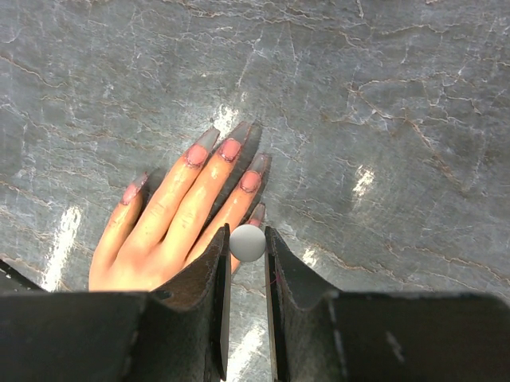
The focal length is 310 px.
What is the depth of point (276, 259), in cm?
10.7
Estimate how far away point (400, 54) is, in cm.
15.9
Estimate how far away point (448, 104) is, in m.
0.16
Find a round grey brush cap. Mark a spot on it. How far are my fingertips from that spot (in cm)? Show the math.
Where the fingertips would meet: at (249, 235), depth ≈ 14.9 cm
Round grey brush cap: at (247, 238), depth ≈ 14.1 cm
Forward = object depth - fingertip depth = 14.1 - 14.9 = -0.8 cm
Right of the fingertips ≈ -0.1 cm
Down from the fingertips ≈ 0.0 cm
Distance = √(forward² + right² + down²) = √((-0.8)² + (-0.1)² + 0.0²) = 0.8 cm
